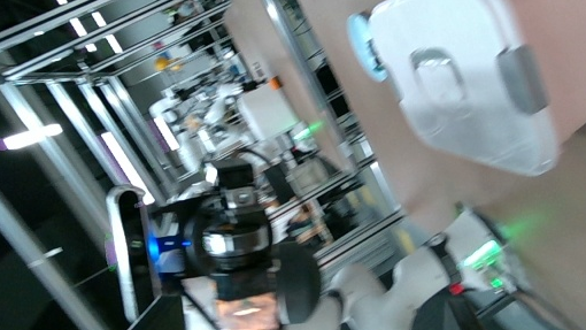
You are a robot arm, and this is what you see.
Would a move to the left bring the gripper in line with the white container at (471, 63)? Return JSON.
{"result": false}

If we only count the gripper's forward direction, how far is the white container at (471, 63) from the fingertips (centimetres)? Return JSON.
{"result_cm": 33.0}

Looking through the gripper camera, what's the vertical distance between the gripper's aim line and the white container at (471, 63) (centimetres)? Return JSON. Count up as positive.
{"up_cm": 11.2}

